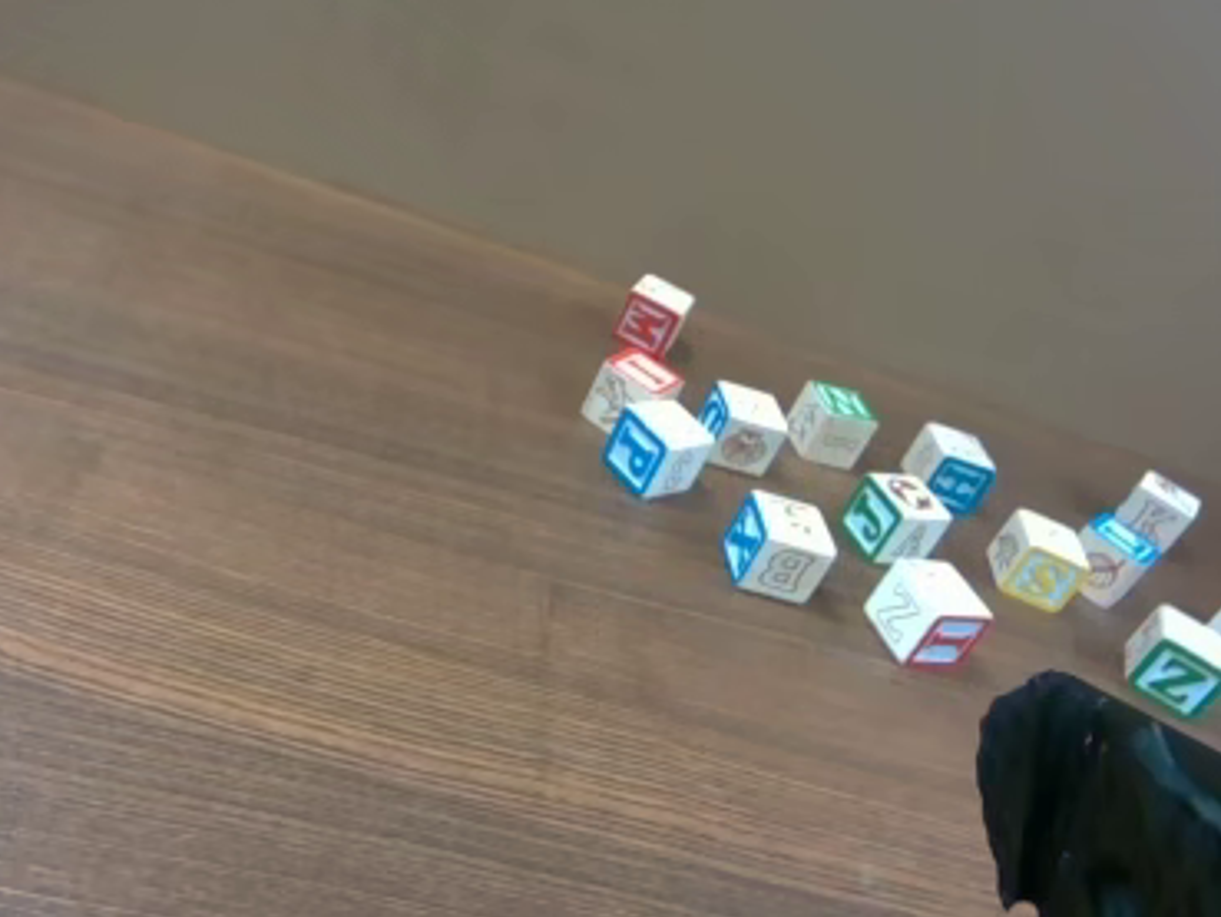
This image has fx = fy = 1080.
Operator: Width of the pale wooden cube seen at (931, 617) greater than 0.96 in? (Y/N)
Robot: Y.
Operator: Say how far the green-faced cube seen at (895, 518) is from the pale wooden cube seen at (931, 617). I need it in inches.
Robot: Roughly 2.5 in.
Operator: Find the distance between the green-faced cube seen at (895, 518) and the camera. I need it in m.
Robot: Roughly 0.468 m.
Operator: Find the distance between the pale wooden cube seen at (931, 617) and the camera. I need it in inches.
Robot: Roughly 16.2 in.
